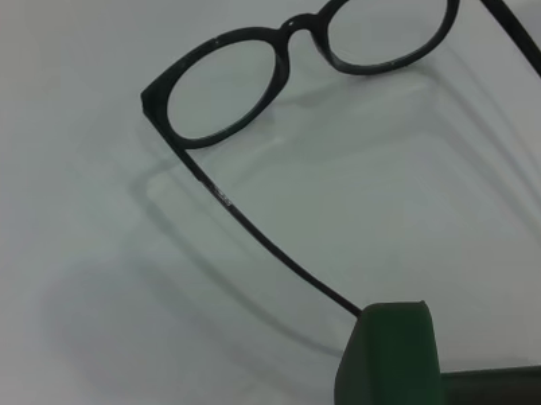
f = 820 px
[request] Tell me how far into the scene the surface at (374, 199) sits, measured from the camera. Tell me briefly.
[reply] Close to 33.6 centimetres.
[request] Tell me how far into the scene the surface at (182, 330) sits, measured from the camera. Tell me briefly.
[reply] Close to 31.1 centimetres.
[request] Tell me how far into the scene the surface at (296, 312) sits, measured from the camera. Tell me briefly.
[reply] Close to 31.0 centimetres.
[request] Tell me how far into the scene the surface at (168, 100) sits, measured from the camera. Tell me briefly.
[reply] Close to 37.6 centimetres.
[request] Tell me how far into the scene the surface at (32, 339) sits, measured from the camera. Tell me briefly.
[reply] Close to 31.5 centimetres.
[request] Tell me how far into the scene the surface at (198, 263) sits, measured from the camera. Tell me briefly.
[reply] Close to 32.8 centimetres.
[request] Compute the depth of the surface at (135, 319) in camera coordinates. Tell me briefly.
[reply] Close to 31.6 centimetres.
